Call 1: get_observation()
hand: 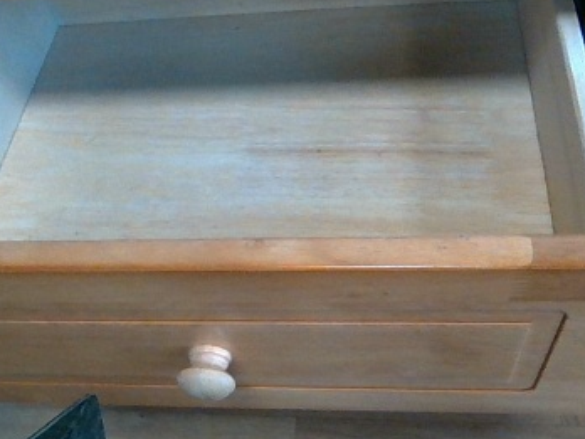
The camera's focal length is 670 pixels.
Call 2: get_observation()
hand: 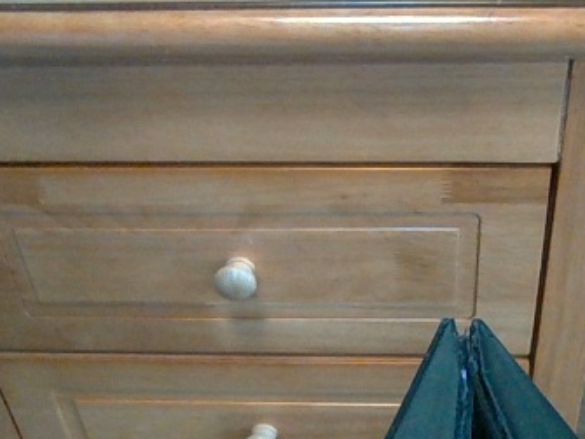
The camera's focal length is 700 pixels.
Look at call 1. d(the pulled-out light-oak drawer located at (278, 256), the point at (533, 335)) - 10.7cm
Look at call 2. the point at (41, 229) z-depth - 44.3cm
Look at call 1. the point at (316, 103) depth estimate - 43.3cm
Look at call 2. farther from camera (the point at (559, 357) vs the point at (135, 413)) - The point at (135, 413)
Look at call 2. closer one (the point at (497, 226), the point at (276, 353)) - The point at (497, 226)
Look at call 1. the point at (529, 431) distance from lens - 58.1cm
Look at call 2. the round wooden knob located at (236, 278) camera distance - 42.1cm
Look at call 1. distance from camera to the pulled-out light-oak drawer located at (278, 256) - 23.6cm
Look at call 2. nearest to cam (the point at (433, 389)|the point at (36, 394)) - The point at (433, 389)
